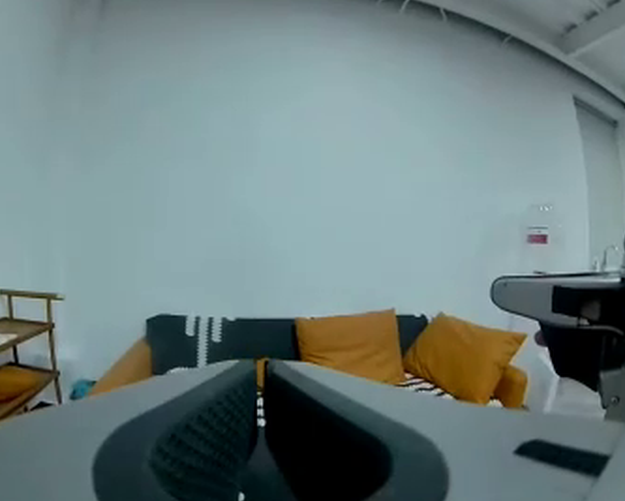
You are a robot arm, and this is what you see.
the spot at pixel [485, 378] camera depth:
1.25 meters
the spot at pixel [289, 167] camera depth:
1.69 meters
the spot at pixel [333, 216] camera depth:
1.76 meters
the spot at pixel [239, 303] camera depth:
1.63 meters
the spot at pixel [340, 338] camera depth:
1.55 meters
